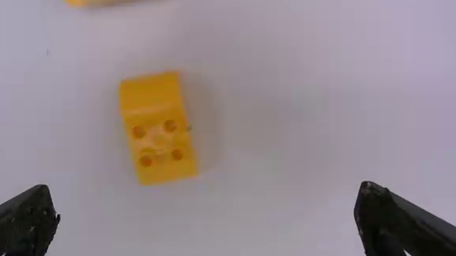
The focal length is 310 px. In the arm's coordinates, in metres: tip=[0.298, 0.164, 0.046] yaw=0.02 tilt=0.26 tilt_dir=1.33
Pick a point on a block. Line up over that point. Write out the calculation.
Block: pixel (159, 127)
Going straight down, the gripper lands at: (195, 119)
Offset right in the image ≈ -0.018 m
Offset up in the image ≈ 0.003 m
Image right, in the arm's axes = (cos(yaw), sin(yaw)) = (cos(0.02), sin(0.02)) = (1.000, 0.020)
Image up, in the arm's axes = (-sin(yaw), cos(yaw)) = (-0.020, 1.000)
Move = offset right · image right + offset up · image up = -0.018 · (1.000, 0.020) + 0.003 · (-0.020, 1.000) = (-0.018, 0.003) m
New position = tip + move = (0.298, 0.164) + (-0.018, 0.003) = (0.280, 0.167) m
Distance to move = √((-0.018)² + 0.003²) = 0.018 m
Lined up before the move (within 0.02 m)? 0.018 < 0.02, so yes
